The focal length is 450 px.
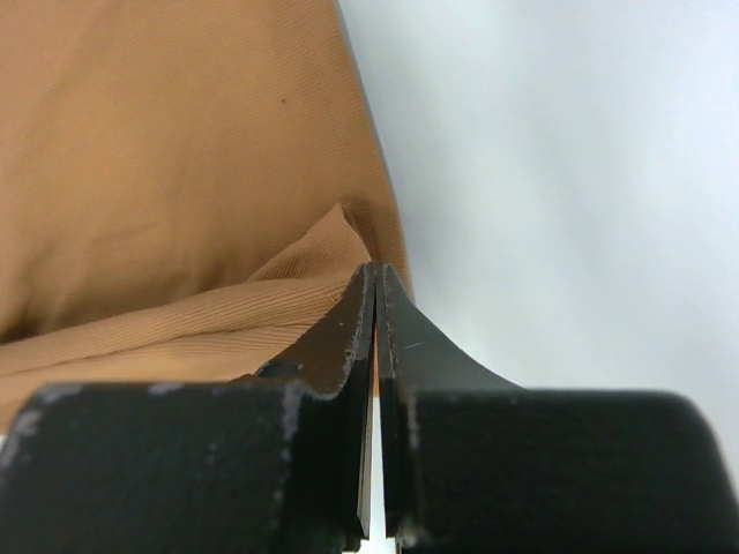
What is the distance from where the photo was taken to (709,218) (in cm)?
20.4

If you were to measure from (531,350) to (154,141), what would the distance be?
0.226 metres

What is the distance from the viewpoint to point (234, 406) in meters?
0.037

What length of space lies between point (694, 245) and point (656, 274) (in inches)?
0.79

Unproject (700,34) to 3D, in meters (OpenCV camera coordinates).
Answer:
(0.138, -0.098, 0.194)

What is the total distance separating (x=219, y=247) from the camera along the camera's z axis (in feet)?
0.818

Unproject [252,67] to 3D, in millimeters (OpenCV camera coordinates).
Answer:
(-61, -101, 231)

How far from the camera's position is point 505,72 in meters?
0.212

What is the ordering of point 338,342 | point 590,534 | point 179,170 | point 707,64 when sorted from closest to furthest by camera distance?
1. point 590,534
2. point 338,342
3. point 707,64
4. point 179,170

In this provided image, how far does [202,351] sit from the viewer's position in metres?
0.218

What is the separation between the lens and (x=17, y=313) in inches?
9.96

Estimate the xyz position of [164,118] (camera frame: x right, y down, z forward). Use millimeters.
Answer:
(-111, -79, 243)

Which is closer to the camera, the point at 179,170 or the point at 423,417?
the point at 423,417

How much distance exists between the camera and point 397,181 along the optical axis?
0.752 feet

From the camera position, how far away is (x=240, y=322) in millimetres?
215

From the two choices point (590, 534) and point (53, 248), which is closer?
point (590, 534)

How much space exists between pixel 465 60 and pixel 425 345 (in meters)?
0.169

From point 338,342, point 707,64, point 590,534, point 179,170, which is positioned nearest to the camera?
point 590,534

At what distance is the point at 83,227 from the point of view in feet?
0.836

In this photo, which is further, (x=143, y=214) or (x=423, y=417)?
(x=143, y=214)

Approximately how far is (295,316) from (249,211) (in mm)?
75

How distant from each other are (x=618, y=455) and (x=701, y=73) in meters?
0.224

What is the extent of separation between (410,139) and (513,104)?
0.164 ft
